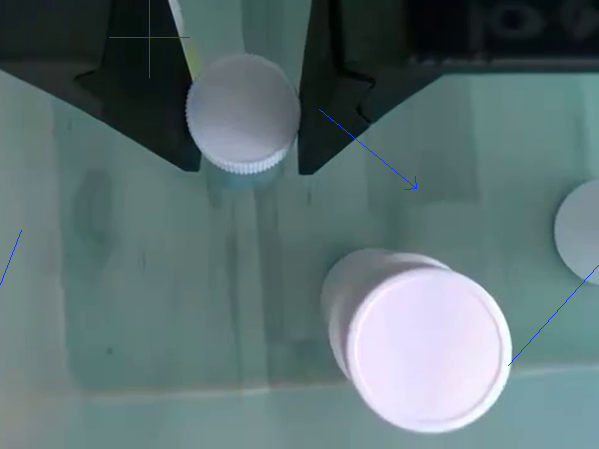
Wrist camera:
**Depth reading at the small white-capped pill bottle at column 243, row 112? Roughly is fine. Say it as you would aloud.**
nine centimetres

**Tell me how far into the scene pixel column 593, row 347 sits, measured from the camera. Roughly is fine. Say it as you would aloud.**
sixteen centimetres

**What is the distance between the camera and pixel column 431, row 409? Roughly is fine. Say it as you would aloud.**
eight centimetres

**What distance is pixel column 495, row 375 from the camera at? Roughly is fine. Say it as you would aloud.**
eight centimetres

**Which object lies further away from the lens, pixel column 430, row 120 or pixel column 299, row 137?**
pixel column 430, row 120

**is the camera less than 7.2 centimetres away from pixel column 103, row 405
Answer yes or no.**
no

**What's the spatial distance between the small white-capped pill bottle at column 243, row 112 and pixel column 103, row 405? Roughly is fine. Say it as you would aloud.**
thirteen centimetres

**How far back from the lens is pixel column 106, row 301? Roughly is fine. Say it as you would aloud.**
fifteen centimetres

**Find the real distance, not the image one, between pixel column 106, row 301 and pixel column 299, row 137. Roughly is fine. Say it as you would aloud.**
eleven centimetres

